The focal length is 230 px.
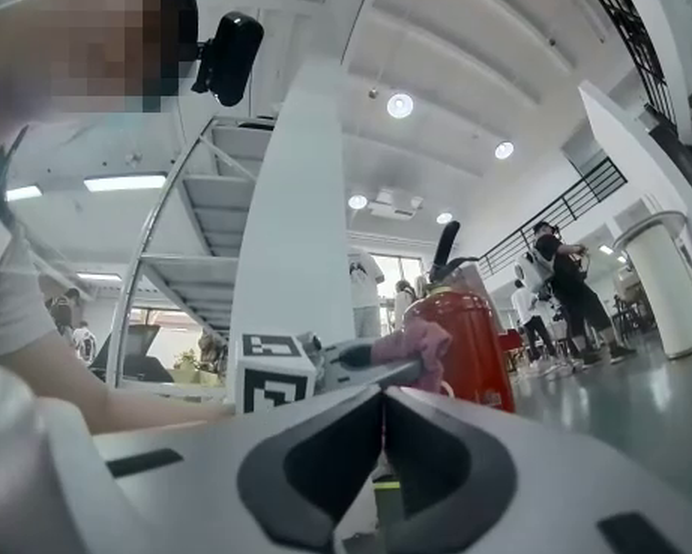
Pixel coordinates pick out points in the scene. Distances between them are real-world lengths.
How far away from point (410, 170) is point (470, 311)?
22.770 feet

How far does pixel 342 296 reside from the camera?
56.4cm

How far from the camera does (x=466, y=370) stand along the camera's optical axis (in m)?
0.226

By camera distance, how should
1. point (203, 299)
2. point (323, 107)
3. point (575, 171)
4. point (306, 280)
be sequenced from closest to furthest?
point (306, 280) → point (323, 107) → point (203, 299) → point (575, 171)

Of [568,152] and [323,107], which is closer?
[323,107]

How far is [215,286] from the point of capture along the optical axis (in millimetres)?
958

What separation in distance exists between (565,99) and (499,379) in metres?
7.715

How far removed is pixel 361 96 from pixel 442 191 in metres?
3.839

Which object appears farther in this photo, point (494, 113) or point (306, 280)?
point (494, 113)

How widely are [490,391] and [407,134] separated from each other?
655.8 cm

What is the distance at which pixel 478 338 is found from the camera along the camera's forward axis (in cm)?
23.7

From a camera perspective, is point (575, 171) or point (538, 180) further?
point (538, 180)

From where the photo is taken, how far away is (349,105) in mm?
4795

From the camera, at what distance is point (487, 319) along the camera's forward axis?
25.2cm

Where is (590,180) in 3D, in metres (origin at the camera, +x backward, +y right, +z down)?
(-3.192, 5.607, -2.371)

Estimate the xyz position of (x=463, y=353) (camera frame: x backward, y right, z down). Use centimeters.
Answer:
(-23.4, 13.5, 9.2)

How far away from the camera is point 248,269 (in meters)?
0.523

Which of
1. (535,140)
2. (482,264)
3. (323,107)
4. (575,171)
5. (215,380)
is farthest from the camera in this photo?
(482,264)

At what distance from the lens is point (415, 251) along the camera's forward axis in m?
7.746

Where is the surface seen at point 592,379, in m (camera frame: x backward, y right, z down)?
(-0.965, 1.745, 0.771)

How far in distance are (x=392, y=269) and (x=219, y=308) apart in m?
6.829

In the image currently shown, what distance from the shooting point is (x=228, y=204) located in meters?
1.120

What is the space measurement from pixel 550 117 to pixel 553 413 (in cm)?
730.4
